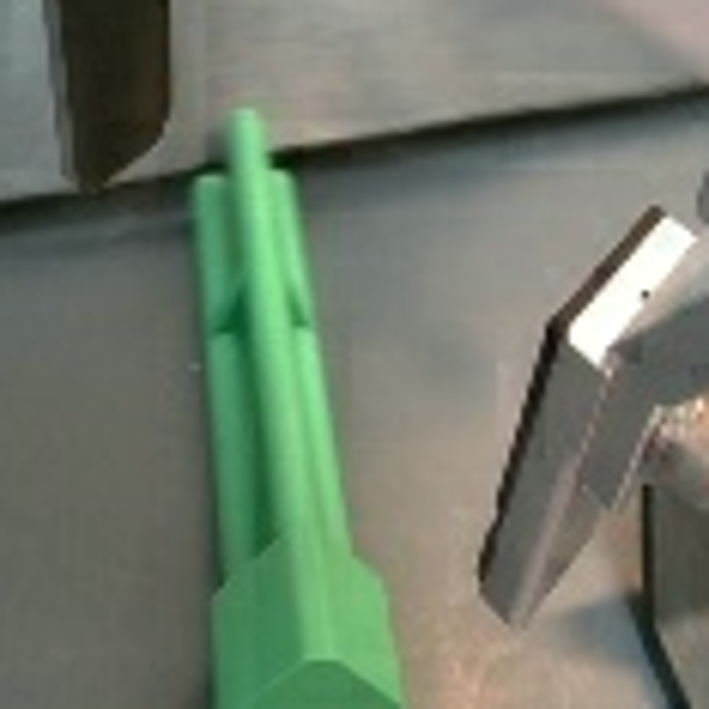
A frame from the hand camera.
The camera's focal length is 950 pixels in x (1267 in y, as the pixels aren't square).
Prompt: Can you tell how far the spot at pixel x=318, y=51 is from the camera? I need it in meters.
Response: 0.315 meters

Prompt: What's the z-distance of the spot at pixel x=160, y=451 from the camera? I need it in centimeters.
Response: 25.2 centimeters

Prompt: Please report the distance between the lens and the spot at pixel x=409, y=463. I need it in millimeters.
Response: 261 millimeters

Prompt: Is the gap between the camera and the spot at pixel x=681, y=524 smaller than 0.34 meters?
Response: yes

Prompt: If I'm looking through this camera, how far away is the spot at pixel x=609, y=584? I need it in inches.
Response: 9.7 inches

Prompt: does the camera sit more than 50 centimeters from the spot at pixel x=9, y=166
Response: no

